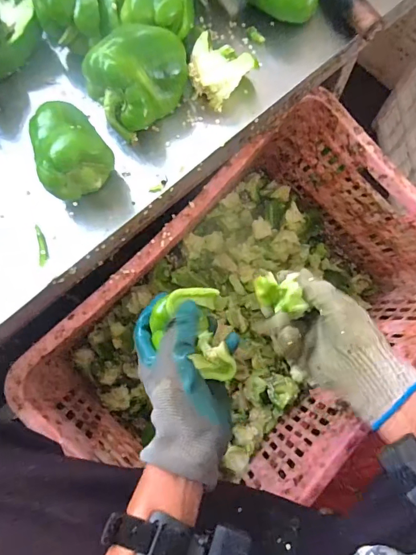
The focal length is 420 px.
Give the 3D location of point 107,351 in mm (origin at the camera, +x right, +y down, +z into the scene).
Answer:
(-161, 118, 670)

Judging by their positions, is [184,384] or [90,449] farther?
[90,449]

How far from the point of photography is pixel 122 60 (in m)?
0.387

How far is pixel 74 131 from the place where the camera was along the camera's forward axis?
0.373m

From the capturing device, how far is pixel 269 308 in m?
0.434

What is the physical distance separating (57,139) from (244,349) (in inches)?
15.70

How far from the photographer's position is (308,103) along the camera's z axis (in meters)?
0.536

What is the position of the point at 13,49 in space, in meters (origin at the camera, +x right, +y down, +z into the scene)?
(-0.201, -0.236, 0.434)

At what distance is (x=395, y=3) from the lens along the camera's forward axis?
0.497 m

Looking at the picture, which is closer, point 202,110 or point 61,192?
point 61,192

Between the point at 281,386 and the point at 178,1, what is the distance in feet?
1.673

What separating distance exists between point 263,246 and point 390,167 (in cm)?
23.2

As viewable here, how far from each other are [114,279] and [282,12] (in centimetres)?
34.4

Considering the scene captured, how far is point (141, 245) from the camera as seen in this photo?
0.482 meters

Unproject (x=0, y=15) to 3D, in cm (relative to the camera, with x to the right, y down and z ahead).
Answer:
(-21.4, -27.2, 43.4)

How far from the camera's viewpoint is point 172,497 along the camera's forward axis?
32.4 centimetres

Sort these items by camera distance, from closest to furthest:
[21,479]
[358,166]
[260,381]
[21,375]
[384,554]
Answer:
[21,479] < [384,554] < [21,375] < [358,166] < [260,381]

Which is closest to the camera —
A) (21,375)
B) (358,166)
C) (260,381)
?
(21,375)

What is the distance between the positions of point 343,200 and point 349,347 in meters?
0.332

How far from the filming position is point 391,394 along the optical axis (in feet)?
1.158

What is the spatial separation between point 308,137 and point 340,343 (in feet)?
1.089

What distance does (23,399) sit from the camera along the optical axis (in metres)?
0.443

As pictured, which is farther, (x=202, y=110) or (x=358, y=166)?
(x=358, y=166)
